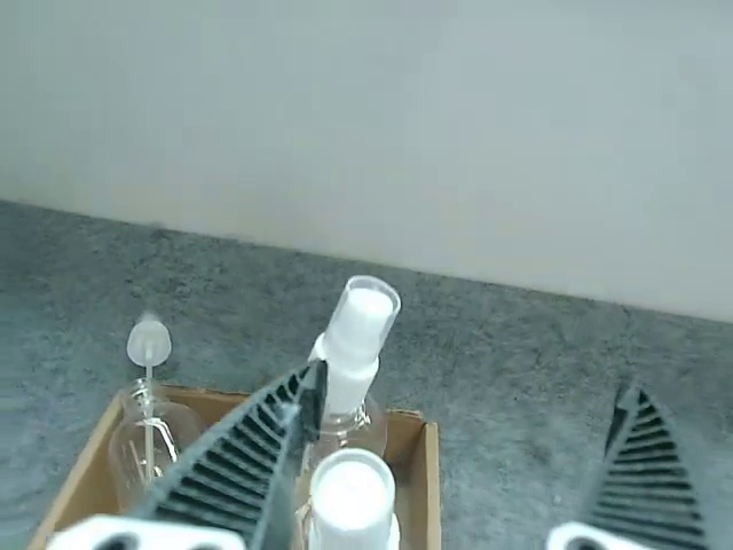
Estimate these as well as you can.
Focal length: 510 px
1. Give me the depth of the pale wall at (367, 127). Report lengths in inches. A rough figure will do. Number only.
14
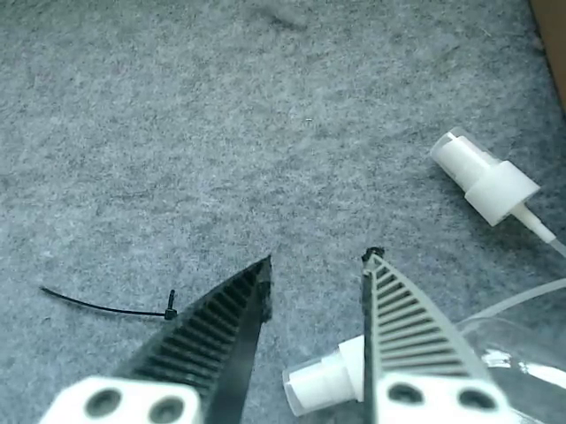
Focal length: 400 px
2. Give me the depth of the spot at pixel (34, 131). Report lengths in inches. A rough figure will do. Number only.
9
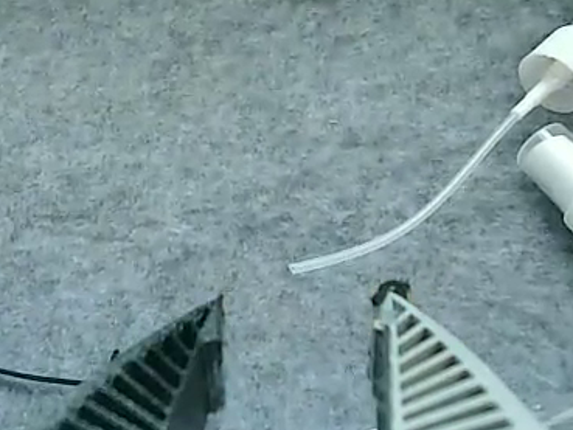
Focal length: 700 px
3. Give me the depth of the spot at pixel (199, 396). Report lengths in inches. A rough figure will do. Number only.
5
